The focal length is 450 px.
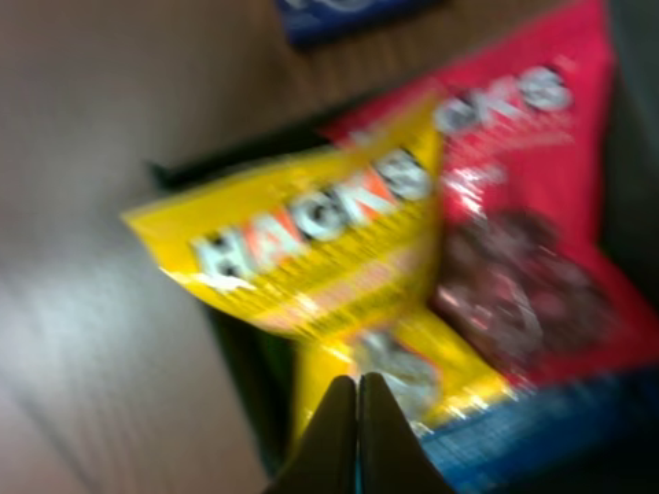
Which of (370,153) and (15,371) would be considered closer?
(370,153)

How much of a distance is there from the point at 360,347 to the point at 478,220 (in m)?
0.071

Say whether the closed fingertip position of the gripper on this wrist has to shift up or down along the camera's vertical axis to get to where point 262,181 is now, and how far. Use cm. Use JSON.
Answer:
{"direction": "up", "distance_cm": 5.8}

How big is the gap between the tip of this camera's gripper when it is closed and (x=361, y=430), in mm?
26

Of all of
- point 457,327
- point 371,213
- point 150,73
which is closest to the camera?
point 371,213

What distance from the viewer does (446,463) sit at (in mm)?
205

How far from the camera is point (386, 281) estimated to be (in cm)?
17.1

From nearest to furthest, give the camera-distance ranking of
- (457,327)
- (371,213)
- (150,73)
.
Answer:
(371,213), (457,327), (150,73)

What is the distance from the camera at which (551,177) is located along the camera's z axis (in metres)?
0.175

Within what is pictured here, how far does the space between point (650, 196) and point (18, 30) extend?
1.085 ft

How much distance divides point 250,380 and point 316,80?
6.37 inches

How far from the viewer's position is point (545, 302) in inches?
6.87

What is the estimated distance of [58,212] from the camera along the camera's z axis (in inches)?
10.11

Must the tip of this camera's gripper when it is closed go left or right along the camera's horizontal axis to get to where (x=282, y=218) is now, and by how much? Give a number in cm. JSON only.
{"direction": "left", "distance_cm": 2.1}

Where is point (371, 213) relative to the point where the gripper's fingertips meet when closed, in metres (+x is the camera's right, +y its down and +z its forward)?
(0.011, -0.047, 0.068)

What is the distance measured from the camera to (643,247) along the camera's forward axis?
0.597 feet

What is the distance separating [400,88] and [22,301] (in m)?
0.237

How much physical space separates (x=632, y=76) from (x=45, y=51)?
0.293m

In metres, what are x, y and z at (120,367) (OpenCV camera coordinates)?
(-0.117, 0.067, 0.256)

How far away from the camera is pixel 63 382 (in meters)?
0.258

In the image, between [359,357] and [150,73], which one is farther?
[150,73]

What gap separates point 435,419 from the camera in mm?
183

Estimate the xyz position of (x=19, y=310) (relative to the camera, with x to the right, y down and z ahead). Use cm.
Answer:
(-17.5, 3.6, 25.9)

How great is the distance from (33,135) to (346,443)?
270 millimetres

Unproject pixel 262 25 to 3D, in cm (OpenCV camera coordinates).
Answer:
(-3.7, -12.3, 24.8)

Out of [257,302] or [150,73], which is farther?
[150,73]

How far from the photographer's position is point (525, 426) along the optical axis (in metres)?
0.203
